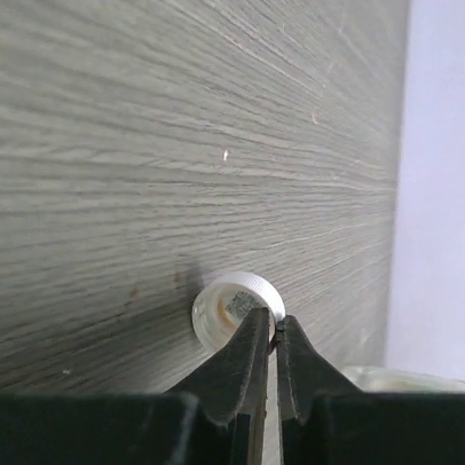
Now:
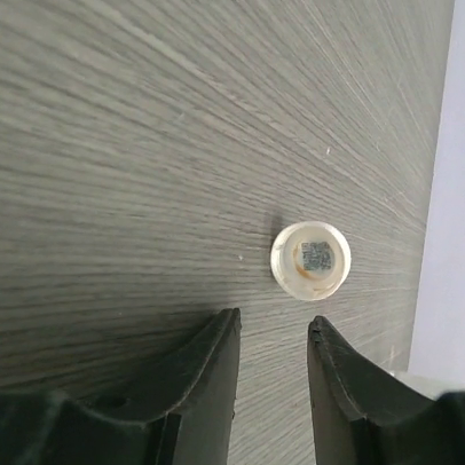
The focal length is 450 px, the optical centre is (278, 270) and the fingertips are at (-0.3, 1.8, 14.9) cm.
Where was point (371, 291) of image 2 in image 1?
[325, 290]
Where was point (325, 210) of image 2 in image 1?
[233, 232]
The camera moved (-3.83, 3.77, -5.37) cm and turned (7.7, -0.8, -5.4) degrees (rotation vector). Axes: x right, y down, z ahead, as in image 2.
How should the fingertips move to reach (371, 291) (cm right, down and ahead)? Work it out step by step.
In image 1: (325, 290)
Lens distortion: small
With the camera's turn undone = (325, 290) rotated by (-7.7, 0.8, 5.4) degrees = (327, 356)
Parallax in y = 356 − 291 = 65 px
Pixels from centre = 356 − 270 = 86 px
Depth = (focal length × move down − pixels from centre × move ahead) ÷ parallax = (450 × 3.77 − 86 × (-5.37)) ÷ 65 = (1696.5 − (-461.82)) ÷ 65 = 2158.32 ÷ 65 = 33.2 cm
Right of the camera = (x − centre x) × depth ÷ focal length = (371 − 278) × 33.2 ÷ 450 = 6.9 cm
Down from the camera = (y − centre y) × depth ÷ focal length = (291 − 270) × 33.2 ÷ 450 = 1.5 cm
Offset = (right, down, depth) − fingertips = (6.9, 1.5, 33.2) − (-0.3, 1.8, 14.9) = (7.2, -0.3, 18.3) cm
Would closing now pinch that exact spot? no
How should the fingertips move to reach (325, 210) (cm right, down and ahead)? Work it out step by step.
In image 1: (233, 232)
Lens distortion: small
With the camera's turn undone = (233, 232) rotated by (-7.7, 0.8, 5.4) degrees = (240, 289)
Parallax in x = 240 − 325 = -85 px
Pixels from centre = 240 − 278 = -38 px
Depth = (focal length × move right − pixels from centre × move ahead) ÷ parallax = (450 × (-3.83) − (-38) × (-5.37)) ÷ (-85) = (-1723.5 − 204.06) ÷ (-85) = -1927.56 ÷ (-85) = 22.7 cm
Right of the camera = (x − centre x) × depth ÷ focal length = (325 − 278) × 22.7 ÷ 450 = 2.4 cm
Down from the camera = (y − centre y) × depth ÷ focal length = (210 − 270) × 22.7 ÷ 450 = -3.0 cm
Offset = (right, down, depth) − fingertips = (2.4, -3.0, 22.7) − (-0.3, 1.8, 14.9) = (2.7, -4.8, 7.8) cm
Would closing now pinch that exact spot? no
